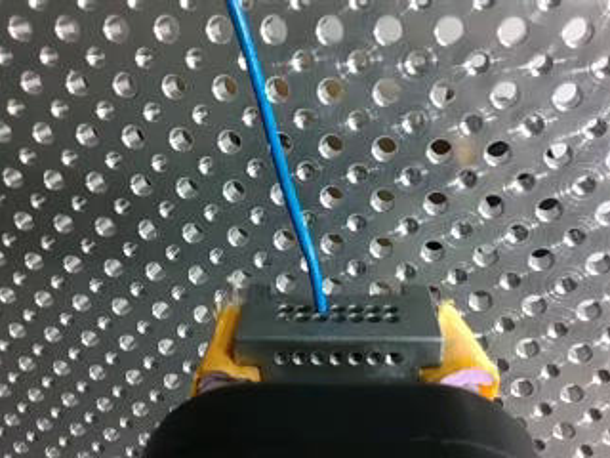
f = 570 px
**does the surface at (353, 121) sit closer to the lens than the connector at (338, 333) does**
No.

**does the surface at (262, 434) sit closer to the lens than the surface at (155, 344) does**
Yes.

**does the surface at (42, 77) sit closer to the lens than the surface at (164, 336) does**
Yes.

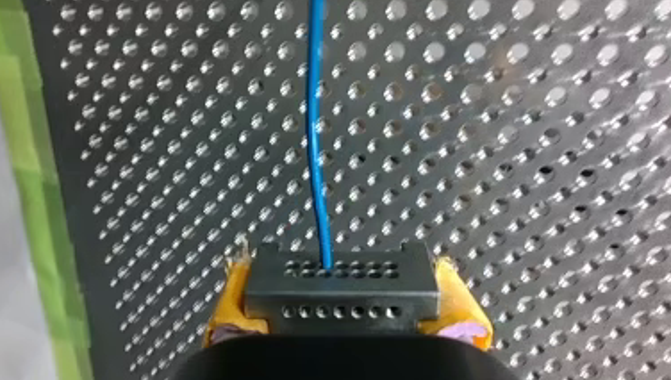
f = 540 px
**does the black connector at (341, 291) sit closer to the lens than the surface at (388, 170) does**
Yes.

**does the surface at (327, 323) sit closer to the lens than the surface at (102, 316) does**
Yes.

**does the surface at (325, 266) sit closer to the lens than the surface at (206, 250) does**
Yes.

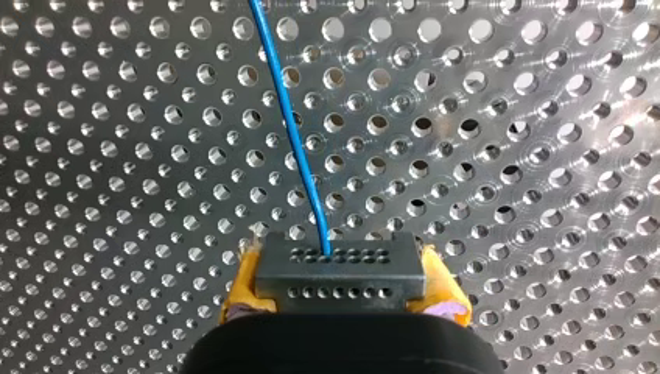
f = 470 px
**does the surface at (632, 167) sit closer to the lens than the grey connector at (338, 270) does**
No.

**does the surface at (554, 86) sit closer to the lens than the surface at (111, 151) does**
Yes.

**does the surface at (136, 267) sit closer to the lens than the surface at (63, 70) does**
No.

